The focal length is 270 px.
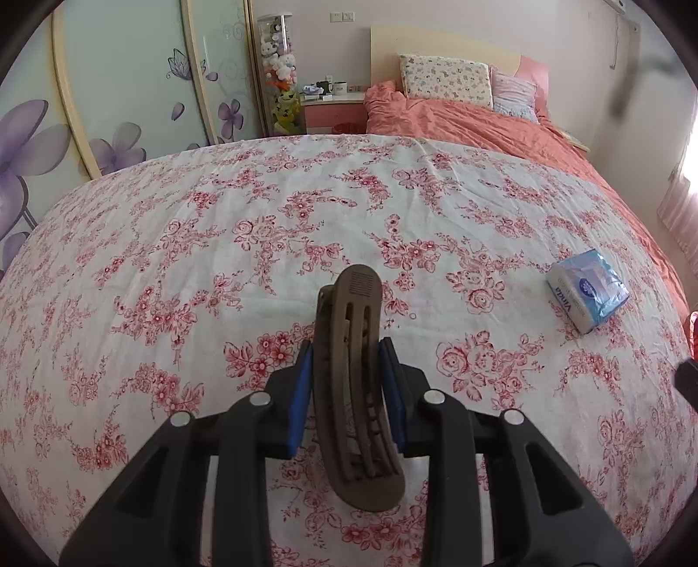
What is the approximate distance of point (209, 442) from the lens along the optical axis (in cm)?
6.3

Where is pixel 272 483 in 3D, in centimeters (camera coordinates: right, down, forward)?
(-3.2, 8.6, 8.9)

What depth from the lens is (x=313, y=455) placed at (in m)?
0.098

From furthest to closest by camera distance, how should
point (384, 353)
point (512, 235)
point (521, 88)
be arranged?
point (521, 88), point (512, 235), point (384, 353)

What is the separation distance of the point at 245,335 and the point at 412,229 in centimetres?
13.2

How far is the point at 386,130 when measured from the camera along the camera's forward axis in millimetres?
1039

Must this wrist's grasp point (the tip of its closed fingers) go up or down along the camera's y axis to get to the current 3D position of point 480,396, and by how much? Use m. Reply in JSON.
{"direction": "down", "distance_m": 0.020}

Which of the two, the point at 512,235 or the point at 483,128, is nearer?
the point at 512,235

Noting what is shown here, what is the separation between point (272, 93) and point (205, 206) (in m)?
1.992

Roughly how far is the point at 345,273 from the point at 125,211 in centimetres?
30.2

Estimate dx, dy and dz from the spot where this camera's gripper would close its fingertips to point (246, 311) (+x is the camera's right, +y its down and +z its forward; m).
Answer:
(-0.057, -0.020, 0.015)

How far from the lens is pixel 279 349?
13.1 cm

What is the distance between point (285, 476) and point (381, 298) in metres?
0.093

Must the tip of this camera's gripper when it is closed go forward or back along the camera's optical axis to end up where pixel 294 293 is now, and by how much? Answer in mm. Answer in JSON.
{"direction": "forward", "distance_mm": 23}

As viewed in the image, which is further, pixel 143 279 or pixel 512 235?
pixel 512 235

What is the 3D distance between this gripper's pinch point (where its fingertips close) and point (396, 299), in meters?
0.043

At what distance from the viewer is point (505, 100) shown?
1.359 metres

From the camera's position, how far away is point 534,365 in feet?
0.388

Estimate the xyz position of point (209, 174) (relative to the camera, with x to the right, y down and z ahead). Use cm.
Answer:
(-15.9, -12.7, 26.1)

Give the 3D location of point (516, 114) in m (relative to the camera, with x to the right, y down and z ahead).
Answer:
(1.224, -1.235, 1.361)

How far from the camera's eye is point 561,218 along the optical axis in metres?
0.204

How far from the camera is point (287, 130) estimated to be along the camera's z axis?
1793mm

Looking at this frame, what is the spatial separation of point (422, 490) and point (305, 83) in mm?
2264

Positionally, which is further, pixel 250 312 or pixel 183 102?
pixel 183 102

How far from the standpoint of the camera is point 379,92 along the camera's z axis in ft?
4.480

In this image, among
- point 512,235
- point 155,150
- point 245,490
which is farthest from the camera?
point 155,150

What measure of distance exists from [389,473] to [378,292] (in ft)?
0.263
